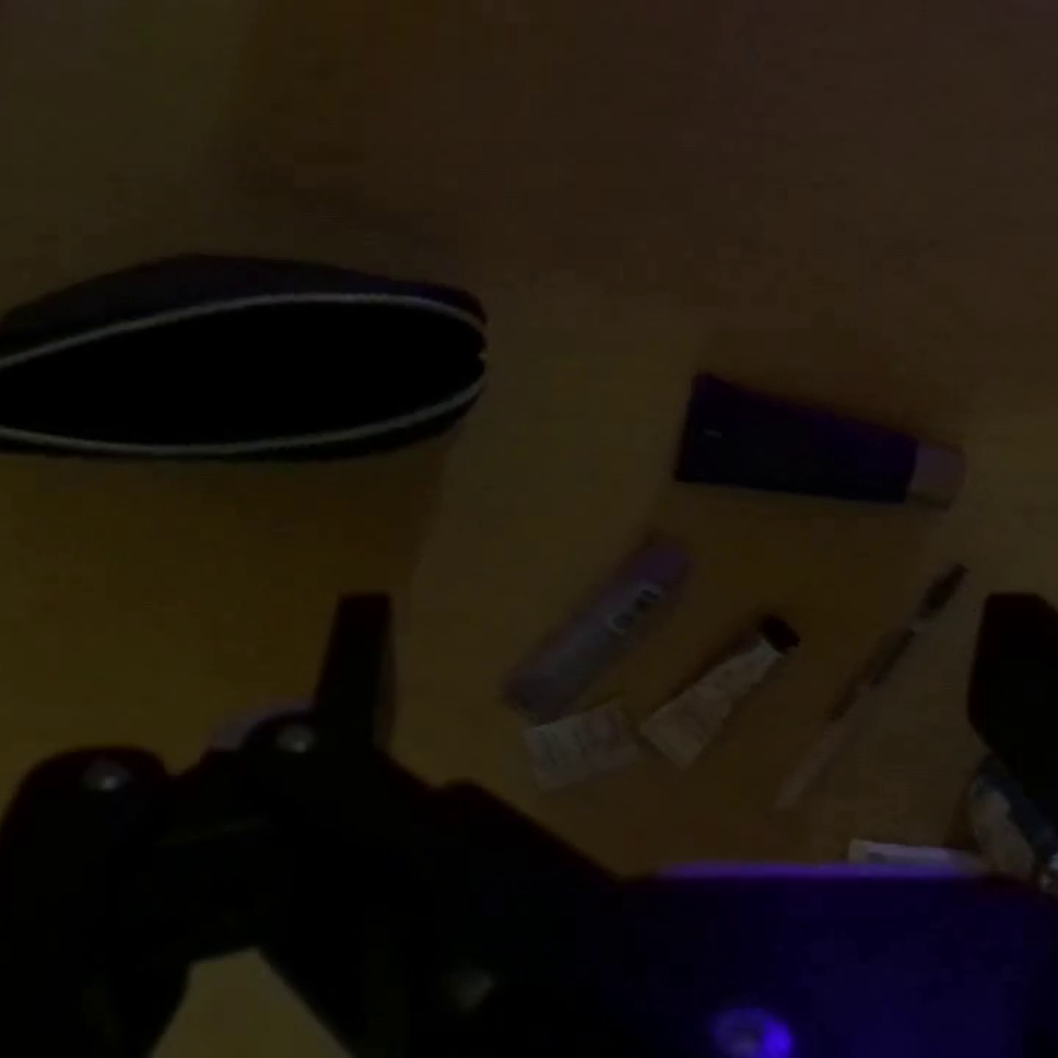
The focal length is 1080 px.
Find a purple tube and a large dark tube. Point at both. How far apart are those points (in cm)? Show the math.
Purple tube: pixel (598, 628), depth: about 48.2 cm
Large dark tube: pixel (797, 443), depth: about 46.0 cm
Offset across the image: about 11.5 cm
Depth offset = 48.2 - 46.0 = 2.2 cm
Total distance = sqrt(offset across the image^2 + depth offset^2) = sqrt(11.5^2 + 2.2^2) = 11.7 cm
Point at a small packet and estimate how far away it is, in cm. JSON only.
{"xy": [578, 745], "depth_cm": 49.7}
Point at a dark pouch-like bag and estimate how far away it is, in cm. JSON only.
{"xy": [197, 375], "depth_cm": 32.5}
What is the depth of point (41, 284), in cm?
42.9
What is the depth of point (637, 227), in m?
0.437
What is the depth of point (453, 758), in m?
0.498
